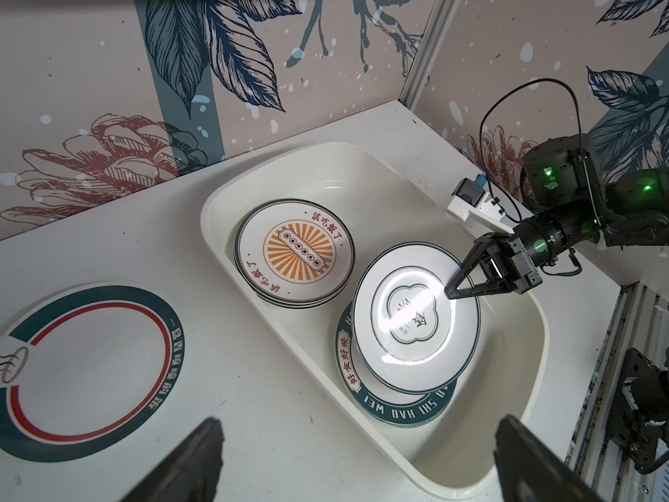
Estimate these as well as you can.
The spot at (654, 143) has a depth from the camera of 54.5 centimetres.
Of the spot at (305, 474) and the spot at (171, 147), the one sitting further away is the spot at (171, 147).
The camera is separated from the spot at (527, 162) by 35.4 centimetres.
